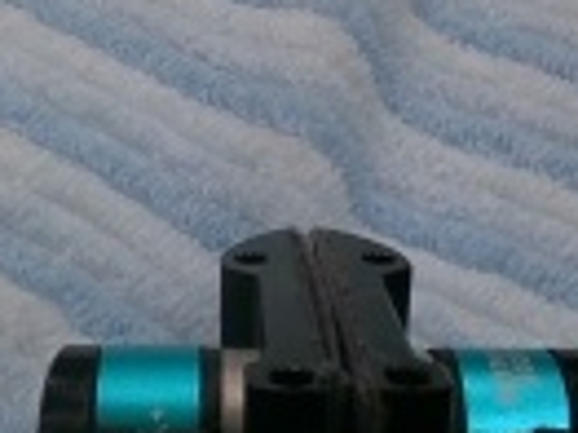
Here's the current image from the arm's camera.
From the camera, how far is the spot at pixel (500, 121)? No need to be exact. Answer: 16 cm or so.
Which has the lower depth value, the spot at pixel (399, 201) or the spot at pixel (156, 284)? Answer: That would be the spot at pixel (156, 284).
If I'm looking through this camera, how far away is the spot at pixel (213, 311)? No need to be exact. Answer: It's about 12 cm away.
